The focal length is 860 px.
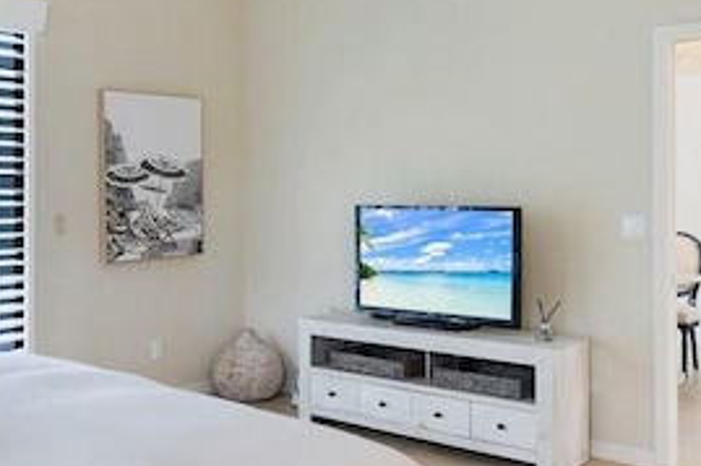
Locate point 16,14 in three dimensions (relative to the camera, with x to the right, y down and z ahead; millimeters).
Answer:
(-1681, -1103, 4186)

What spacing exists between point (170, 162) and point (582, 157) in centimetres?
232

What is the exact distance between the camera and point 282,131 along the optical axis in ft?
17.7

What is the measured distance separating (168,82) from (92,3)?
66cm

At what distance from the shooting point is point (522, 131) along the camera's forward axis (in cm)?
443

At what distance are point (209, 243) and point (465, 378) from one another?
1.94 meters

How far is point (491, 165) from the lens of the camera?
4544 mm

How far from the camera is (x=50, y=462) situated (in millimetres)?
1719

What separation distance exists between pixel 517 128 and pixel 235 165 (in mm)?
1937

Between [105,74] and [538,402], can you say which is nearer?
[538,402]

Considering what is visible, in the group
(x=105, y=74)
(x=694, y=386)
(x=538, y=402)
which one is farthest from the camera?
(x=694, y=386)

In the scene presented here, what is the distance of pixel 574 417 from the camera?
13.5 ft

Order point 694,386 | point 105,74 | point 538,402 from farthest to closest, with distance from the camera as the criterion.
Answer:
point 694,386
point 105,74
point 538,402

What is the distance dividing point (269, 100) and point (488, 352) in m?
2.26

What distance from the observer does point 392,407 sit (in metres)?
4.46

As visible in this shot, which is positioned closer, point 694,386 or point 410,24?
point 410,24

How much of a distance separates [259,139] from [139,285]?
4.14 feet

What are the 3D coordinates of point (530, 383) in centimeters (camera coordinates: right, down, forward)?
(83, 70, 408)

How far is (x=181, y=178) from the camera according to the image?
509 centimetres

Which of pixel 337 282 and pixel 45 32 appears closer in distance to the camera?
pixel 45 32

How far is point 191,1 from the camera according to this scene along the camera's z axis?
5183 mm

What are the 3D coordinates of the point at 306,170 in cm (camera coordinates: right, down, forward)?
(-28, -39, 530)

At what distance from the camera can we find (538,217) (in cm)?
441
